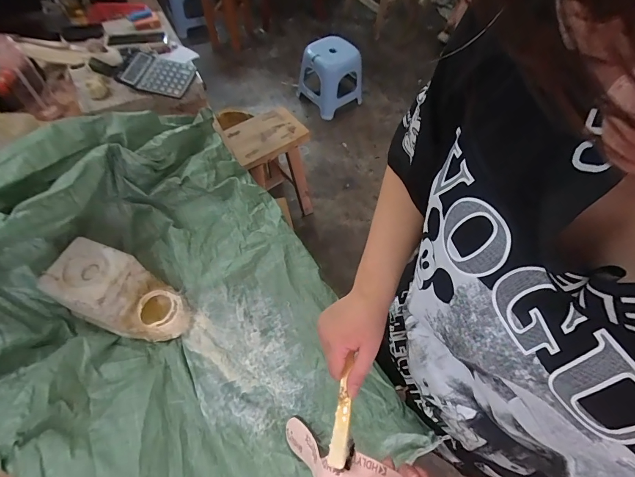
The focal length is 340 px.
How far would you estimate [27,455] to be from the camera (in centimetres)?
41.6

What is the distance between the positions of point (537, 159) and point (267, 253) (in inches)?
19.73

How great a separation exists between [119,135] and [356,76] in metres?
1.437

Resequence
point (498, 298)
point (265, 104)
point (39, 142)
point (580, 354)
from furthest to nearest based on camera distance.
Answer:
point (265, 104) > point (39, 142) > point (498, 298) > point (580, 354)

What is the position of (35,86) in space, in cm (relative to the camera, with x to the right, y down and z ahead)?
(-67.4, -36.2, 80.6)

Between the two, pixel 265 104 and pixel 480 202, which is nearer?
pixel 480 202

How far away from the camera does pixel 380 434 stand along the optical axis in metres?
0.520

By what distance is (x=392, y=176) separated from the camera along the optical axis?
1.507 feet

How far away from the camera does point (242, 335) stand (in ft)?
1.928

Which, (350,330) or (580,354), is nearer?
(580,354)

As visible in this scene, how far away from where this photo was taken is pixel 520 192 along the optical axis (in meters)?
0.220

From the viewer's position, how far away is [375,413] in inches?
21.33

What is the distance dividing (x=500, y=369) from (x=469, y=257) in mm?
83

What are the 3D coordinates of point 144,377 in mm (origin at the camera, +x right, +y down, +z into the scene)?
(-274, 220, 535)

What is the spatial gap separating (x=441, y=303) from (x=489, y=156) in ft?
0.416

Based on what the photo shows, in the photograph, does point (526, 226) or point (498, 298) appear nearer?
point (526, 226)

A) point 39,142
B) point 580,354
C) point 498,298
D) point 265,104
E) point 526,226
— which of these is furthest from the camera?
point 265,104

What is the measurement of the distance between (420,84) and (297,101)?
722 mm

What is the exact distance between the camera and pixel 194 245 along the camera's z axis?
654 millimetres

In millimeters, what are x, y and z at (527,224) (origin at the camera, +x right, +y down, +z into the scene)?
(136, -9, 219)

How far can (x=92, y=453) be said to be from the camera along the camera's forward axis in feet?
1.455

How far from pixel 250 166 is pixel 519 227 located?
3.542 feet

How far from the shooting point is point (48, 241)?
54.9 centimetres
